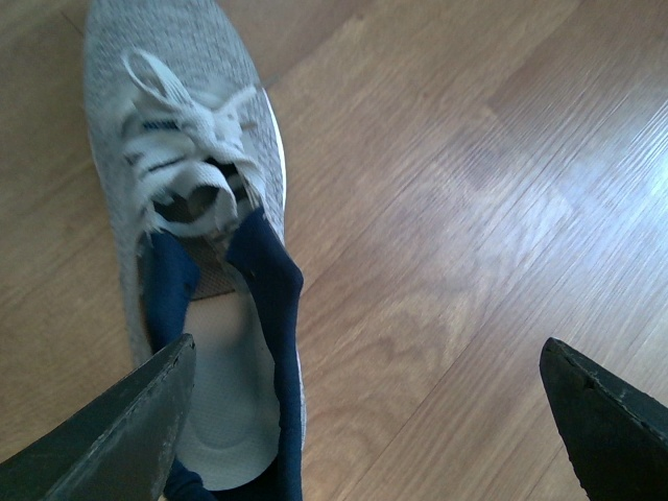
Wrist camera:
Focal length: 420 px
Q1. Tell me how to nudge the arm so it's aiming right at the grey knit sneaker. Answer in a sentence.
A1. Pointing the fingers straight at the grey knit sneaker calls for a shift of 6.4 centimetres left and 2.7 centimetres up.

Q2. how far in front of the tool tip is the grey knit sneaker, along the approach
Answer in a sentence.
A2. The along-axis distance from the fingertips to the grey knit sneaker works out to 8.1 centimetres.

